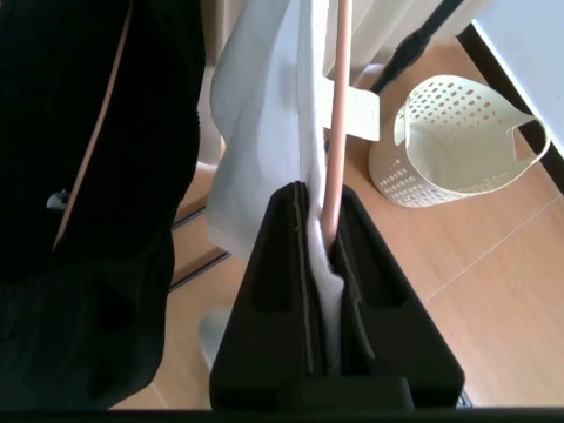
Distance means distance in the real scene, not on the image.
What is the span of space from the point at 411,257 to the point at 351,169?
0.383 meters

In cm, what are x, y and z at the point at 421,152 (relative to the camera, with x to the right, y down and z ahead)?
(51.6, -22.1, 140.4)

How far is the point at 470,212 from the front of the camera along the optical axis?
1429 mm

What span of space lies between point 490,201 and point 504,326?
0.462m

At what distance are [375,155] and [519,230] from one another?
26.58 inches

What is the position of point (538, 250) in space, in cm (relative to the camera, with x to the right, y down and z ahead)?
(98.0, 15.0, 143.0)

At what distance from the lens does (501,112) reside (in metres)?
1.159

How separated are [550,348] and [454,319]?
37.7 centimetres

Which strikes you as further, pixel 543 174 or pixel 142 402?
pixel 543 174

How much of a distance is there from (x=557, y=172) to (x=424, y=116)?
616 millimetres

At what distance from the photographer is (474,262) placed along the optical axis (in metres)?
1.384

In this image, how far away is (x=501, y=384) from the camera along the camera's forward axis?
1280 millimetres

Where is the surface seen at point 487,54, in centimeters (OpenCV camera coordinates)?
(81.7, -62.6, 149.6)

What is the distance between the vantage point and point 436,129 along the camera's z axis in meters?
1.361

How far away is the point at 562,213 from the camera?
148.0 cm

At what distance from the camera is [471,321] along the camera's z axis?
4.356 feet

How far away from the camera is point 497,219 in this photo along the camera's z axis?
1438 mm

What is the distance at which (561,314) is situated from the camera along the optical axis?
4.523ft

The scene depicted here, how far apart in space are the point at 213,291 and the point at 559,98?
1.386 m
